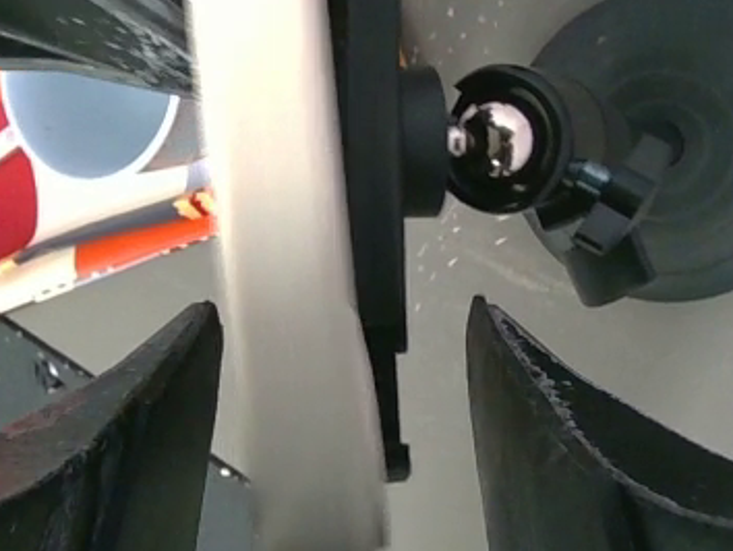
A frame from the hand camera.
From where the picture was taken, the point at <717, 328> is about 12 in away.
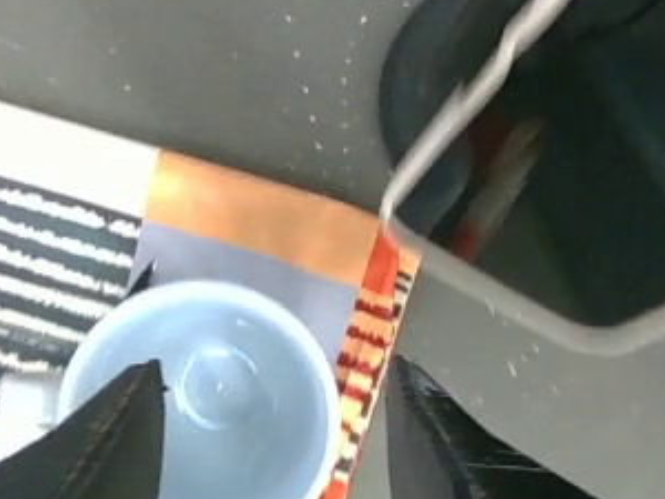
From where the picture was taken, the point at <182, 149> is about 14 in away.
